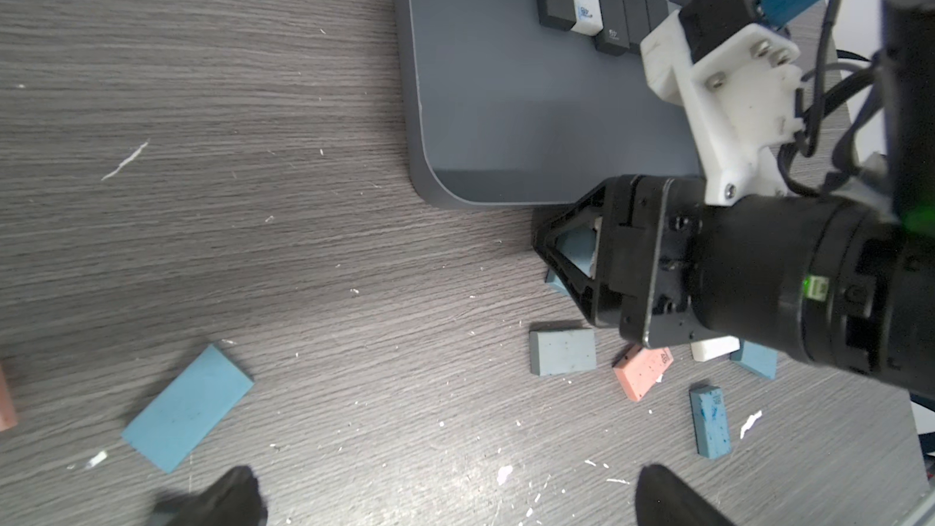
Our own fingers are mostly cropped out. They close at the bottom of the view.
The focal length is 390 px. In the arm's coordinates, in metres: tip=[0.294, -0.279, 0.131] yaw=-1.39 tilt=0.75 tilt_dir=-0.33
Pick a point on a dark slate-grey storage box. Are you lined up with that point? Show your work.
Dark slate-grey storage box: pixel (507, 111)
Where the gripper would land, going straight down: (345, 412)
Gap right in the picture ≈ 0.096 m
Gap up in the picture ≈ 0.170 m
Picture right, in the arm's axes = (cos(yaw), sin(yaw)) = (cos(-1.39), sin(-1.39)) = (0.180, -0.984)
Picture up, in the arm's axes = (-sin(yaw), cos(yaw)) = (0.984, 0.180)
Move = gap right × picture right + gap up × picture up = 0.096 × (0.180, -0.984) + 0.170 × (0.984, 0.180) = (0.185, -0.064) m
Target = tip + move = (0.294, -0.279) + (0.185, -0.064) = (0.479, -0.343) m
Length of the move = √(0.185² + (-0.064)²) = 0.196 m
Lined up (within 0.02 m)? 0.196 ≥ 0.02, so no
